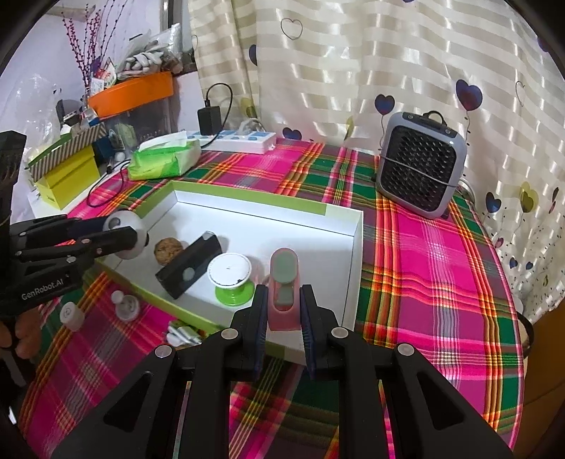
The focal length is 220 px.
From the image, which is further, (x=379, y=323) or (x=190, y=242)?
(x=190, y=242)

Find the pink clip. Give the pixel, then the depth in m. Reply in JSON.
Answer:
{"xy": [284, 293], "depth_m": 0.117}

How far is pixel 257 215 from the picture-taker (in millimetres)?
249

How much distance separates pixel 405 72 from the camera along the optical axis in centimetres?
26.2

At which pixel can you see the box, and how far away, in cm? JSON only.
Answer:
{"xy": [348, 226], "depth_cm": 22.1}

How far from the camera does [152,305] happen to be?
16.4cm

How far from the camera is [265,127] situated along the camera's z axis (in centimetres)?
47.4

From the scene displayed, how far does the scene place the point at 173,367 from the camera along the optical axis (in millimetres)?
57

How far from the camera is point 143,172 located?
326 mm

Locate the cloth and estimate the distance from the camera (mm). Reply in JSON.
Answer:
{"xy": [434, 254], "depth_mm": 211}

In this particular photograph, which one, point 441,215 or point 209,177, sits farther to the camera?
point 209,177

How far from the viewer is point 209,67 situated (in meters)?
0.39

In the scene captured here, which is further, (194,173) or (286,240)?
(194,173)

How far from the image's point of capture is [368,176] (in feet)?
1.14

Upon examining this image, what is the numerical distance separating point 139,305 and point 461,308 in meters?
0.31

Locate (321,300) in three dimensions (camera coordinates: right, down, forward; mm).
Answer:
(34, 53, 174)

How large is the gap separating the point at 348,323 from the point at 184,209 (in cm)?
23.7

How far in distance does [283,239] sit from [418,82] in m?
0.39

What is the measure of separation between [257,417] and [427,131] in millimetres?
328

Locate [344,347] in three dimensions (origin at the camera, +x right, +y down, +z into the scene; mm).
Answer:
(22, 39, 68)
